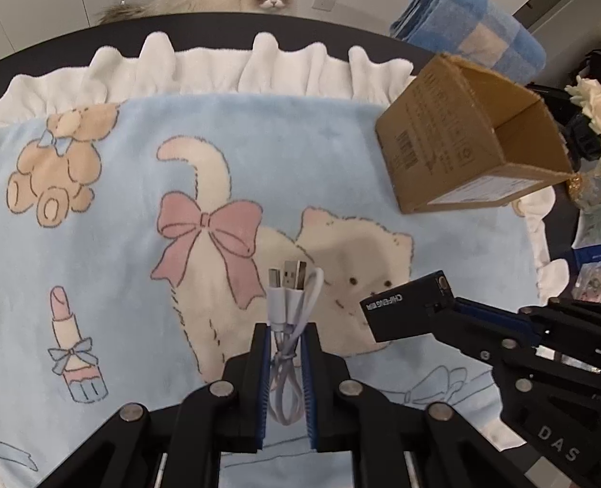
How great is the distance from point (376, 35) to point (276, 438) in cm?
54.0

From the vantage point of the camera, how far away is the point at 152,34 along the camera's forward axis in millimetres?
222

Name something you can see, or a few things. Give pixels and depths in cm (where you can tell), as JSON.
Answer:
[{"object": "blue cat-print blanket", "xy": [124, 235], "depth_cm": 20.7}, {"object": "rolled blue checked towel", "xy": [470, 19]}, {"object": "coiled white USB cable", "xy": [290, 307]}]

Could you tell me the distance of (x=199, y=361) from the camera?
206 millimetres

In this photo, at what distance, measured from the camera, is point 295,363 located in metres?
0.116

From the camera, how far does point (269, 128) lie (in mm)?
265

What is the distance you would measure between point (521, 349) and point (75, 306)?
0.959 feet

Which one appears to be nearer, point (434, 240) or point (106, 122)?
point (106, 122)

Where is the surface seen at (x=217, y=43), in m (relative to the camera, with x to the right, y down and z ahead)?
(-0.096, -0.243, 0.284)

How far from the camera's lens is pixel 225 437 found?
64 mm

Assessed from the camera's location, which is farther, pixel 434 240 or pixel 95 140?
pixel 434 240

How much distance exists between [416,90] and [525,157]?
0.201 metres

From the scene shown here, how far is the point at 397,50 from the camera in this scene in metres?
0.375

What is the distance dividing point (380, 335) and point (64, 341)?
0.246 meters

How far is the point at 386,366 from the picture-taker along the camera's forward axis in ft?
0.815

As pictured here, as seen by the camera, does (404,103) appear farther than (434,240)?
No

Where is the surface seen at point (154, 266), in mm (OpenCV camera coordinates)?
(-115, 17, 211)

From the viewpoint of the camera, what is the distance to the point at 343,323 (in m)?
0.247
